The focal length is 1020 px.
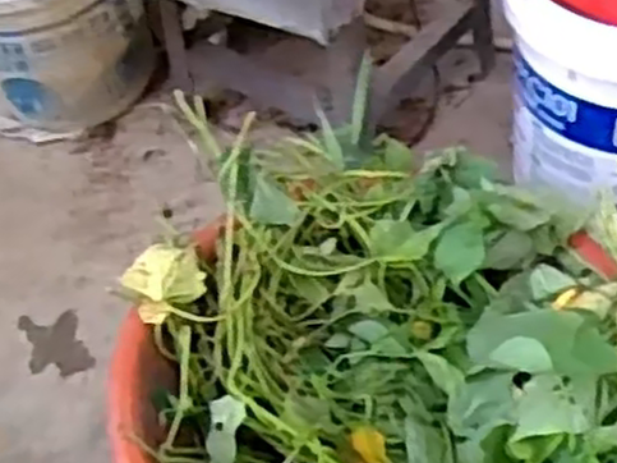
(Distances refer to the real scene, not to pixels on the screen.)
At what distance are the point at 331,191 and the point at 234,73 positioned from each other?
0.47 m

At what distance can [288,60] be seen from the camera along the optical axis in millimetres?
1479

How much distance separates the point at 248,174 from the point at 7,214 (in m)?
0.63

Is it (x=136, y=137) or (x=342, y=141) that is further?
(x=136, y=137)

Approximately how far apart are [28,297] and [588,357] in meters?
0.83

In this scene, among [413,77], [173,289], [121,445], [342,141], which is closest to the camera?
[121,445]

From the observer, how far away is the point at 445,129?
147.8 cm

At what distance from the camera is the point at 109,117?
1565 mm

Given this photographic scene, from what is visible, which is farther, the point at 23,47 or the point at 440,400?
the point at 23,47

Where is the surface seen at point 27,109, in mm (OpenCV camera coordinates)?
(-425, -184, 1532)

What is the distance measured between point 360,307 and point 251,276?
13.0 centimetres

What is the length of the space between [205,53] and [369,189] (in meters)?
0.49

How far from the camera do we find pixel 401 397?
1072 millimetres

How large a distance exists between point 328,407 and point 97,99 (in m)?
0.71

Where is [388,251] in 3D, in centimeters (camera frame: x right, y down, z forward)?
(8.0, 2.0, 101.8)

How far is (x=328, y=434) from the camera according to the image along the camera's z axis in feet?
3.27

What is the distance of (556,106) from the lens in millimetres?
1143

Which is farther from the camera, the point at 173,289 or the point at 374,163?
the point at 374,163

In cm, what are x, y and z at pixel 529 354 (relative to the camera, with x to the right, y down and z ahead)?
(15.6, 8.7, 72.3)

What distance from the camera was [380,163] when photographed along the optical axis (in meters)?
1.08

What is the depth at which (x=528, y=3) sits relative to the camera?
1.08m

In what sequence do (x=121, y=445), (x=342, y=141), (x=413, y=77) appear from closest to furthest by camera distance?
(x=121, y=445)
(x=342, y=141)
(x=413, y=77)

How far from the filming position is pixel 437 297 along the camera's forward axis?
3.504 feet
